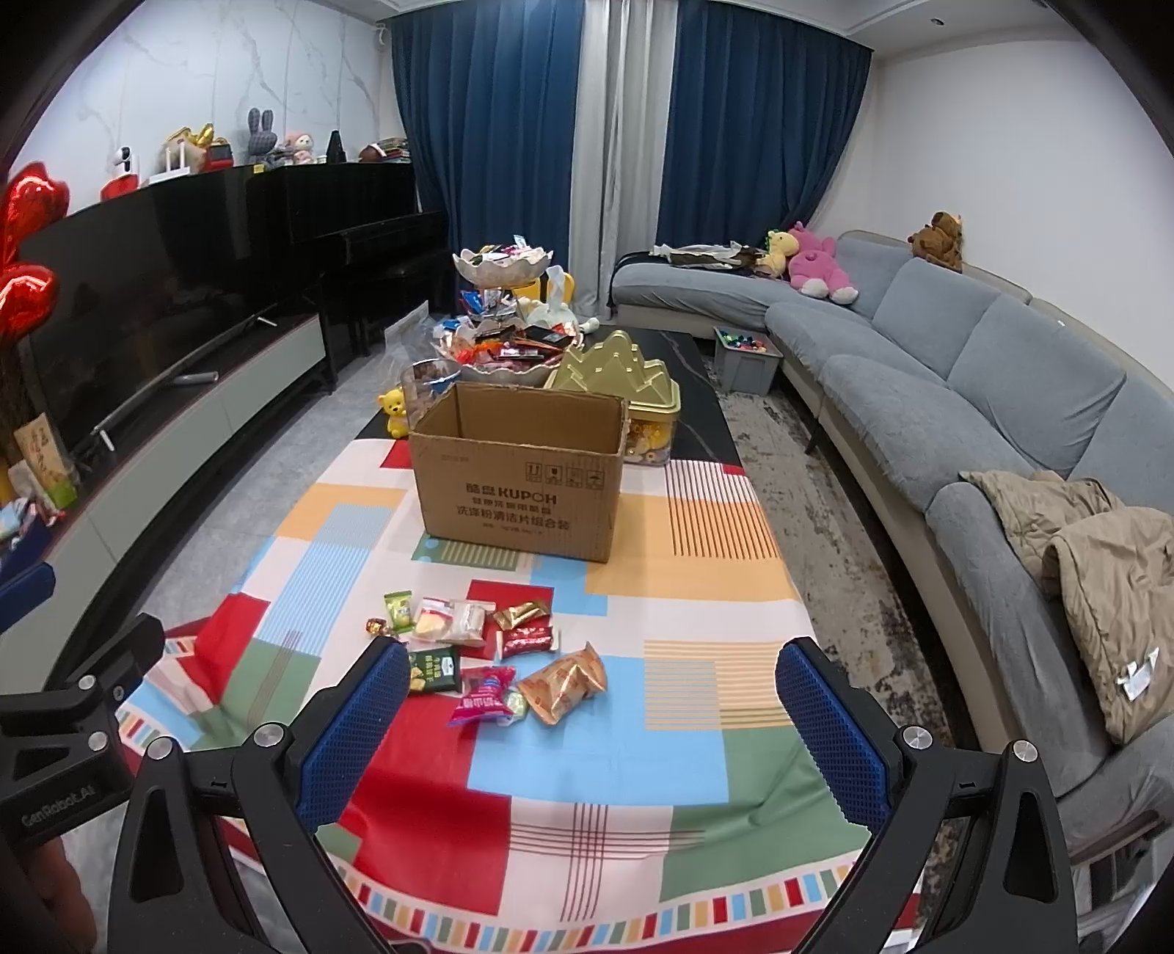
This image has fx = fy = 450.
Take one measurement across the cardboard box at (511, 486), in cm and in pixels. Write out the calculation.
True span ≈ 20.4 cm
Edge pixels: (504, 547), (524, 387)
Span in pixels = √((524 - 504)² + (547 - 387)²) = 161 px
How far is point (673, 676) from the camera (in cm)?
41.6
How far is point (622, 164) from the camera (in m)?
2.143
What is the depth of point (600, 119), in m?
1.921
